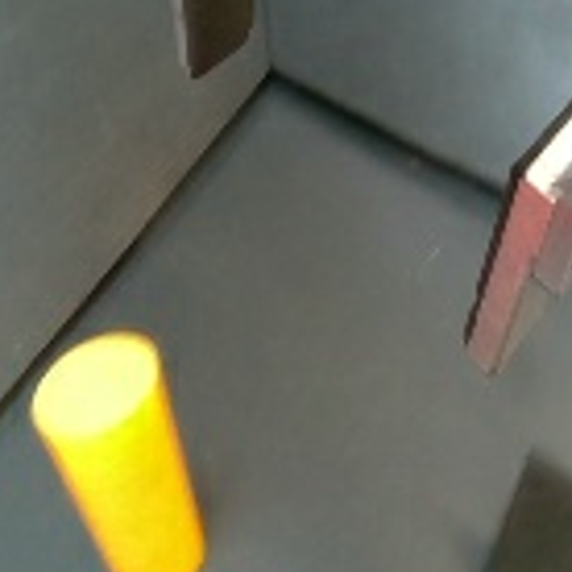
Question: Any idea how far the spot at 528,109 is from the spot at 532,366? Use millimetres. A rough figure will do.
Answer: ~105 millimeters

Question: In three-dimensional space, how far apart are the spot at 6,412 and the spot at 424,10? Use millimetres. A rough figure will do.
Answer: ~265 millimeters

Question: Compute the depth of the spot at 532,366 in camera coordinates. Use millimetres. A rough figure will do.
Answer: ~299 millimeters

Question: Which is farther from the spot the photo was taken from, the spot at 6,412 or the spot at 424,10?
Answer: the spot at 424,10

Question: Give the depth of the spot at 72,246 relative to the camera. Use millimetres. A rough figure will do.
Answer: ~318 millimeters

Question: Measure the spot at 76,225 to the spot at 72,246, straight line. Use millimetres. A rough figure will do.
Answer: ~8 millimeters

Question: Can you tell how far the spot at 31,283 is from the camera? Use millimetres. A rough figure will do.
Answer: ~305 millimeters

